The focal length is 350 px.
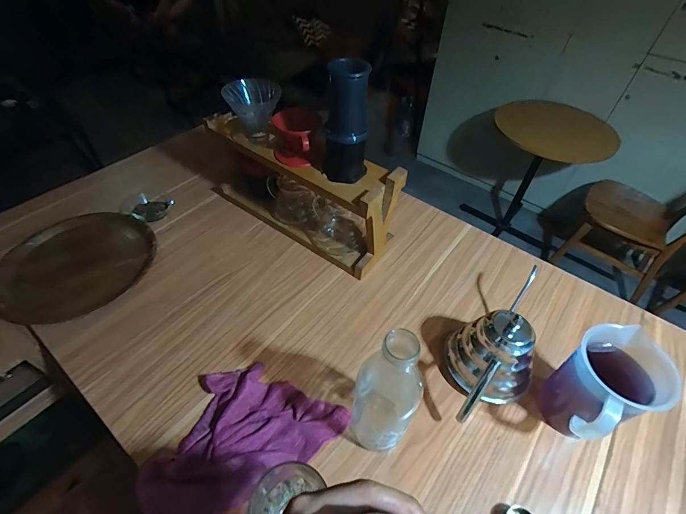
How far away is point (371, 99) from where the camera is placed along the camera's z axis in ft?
5.26

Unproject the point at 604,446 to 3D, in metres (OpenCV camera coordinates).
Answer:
(0.413, 0.299, 0.559)

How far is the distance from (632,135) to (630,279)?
809 millimetres

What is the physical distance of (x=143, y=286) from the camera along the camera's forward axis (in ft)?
2.38

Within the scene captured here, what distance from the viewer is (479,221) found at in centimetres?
243.8

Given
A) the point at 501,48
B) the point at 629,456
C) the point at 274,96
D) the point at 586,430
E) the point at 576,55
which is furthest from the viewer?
the point at 501,48

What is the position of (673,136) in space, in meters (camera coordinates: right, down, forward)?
(1.719, -0.626, 1.841)

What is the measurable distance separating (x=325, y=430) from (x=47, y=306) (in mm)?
574

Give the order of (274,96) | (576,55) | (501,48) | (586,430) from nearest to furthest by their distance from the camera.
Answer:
(586,430), (274,96), (576,55), (501,48)

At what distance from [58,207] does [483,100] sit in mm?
2345

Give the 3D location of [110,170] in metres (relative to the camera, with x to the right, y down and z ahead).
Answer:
(-0.611, -0.227, 0.930)

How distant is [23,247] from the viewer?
0.74 meters

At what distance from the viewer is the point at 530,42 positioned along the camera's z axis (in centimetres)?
194.9

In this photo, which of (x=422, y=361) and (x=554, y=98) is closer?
(x=422, y=361)

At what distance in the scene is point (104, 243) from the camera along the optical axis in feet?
2.50

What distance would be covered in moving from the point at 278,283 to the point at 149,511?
0.41 metres

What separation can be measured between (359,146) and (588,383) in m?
0.49

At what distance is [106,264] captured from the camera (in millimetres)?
737

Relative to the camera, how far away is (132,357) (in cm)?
62.1

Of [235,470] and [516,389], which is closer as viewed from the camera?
[235,470]

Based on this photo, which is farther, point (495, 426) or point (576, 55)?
point (576, 55)

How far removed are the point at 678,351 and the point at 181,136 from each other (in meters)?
1.30

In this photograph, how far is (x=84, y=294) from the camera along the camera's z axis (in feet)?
2.25
